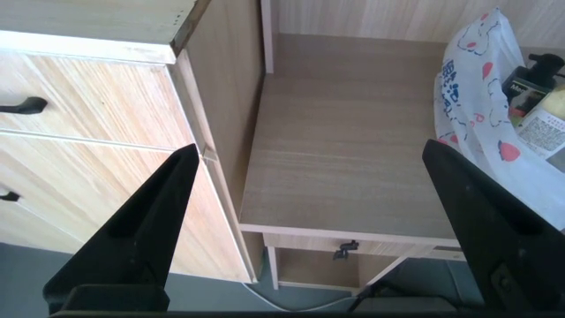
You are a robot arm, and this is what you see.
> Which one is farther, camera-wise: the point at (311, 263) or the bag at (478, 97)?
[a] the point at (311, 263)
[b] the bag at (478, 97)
a
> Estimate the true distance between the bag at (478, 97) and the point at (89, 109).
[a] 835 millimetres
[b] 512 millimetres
b
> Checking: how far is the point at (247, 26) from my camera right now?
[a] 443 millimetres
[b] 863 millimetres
a
